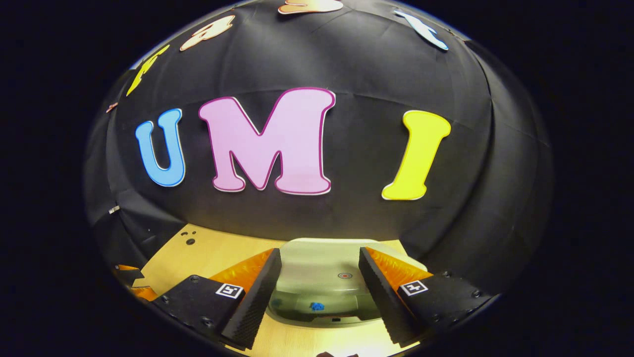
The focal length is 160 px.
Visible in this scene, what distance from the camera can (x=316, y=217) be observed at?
48.7 centimetres

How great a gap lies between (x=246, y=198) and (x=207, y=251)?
0.381 m

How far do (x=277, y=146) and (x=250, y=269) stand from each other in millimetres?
313

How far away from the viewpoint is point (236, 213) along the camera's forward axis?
0.503 metres

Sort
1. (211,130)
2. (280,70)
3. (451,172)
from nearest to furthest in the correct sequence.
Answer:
(280,70) < (211,130) < (451,172)

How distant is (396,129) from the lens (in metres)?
0.324

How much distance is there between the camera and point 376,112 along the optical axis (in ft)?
1.006

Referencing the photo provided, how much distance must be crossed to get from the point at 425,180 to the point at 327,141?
32.1 cm

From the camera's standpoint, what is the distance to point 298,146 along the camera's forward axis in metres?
0.353

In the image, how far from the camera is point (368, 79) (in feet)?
0.873

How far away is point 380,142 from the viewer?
0.344m

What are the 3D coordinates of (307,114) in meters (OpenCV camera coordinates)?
(-0.021, -0.172, 0.313)

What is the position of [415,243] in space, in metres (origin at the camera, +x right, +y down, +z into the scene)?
(0.455, 0.307, 0.577)

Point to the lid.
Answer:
[322, 270]

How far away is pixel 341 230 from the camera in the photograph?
0.523 meters

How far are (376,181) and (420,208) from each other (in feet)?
0.773

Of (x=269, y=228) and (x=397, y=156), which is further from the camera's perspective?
(x=269, y=228)

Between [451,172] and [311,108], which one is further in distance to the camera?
[451,172]
